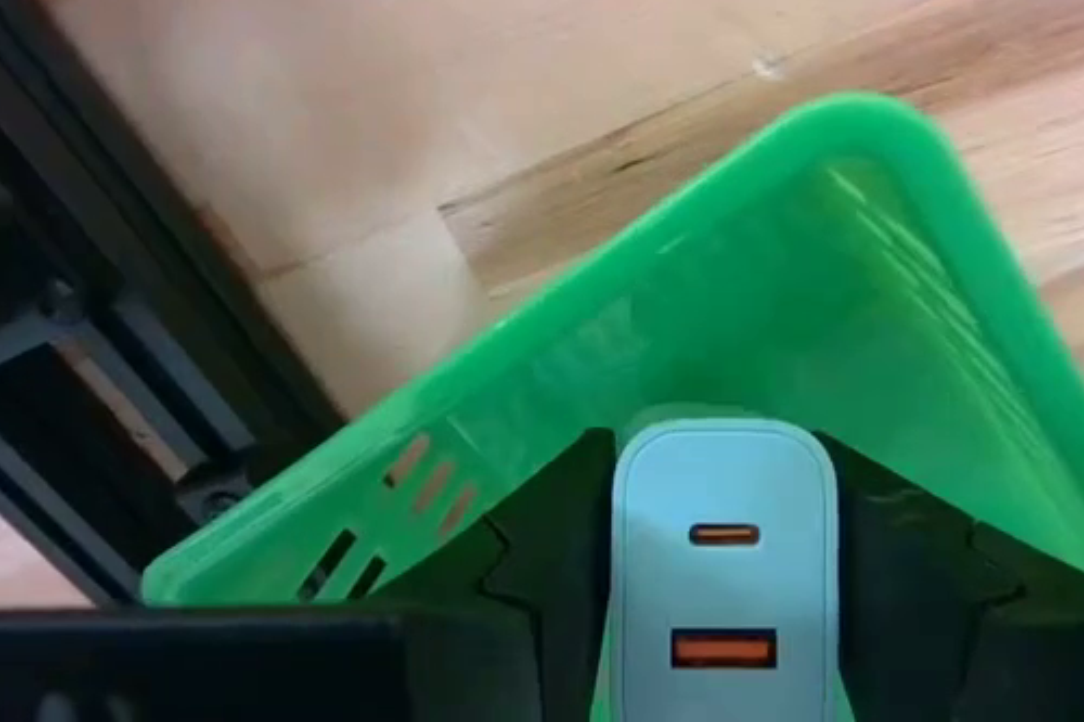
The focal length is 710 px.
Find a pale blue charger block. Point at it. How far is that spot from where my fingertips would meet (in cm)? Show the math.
Where the fingertips would meet: at (708, 461), depth ≈ 11.0 cm
Pale blue charger block: at (718, 560), depth ≈ 8.1 cm
Forward = object depth − fingertip depth = 8.1 − 11.0 = -2.9 cm
Right of the fingertips ≈ -0.1 cm
Down from the fingertips ≈ 0.6 cm
Straight-line distance = √(forward² + right² + down²) = √((-2.9)² + (-0.1)² + 0.6²) = 3.0 cm
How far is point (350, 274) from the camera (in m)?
0.12
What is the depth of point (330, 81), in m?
0.11
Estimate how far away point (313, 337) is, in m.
0.13
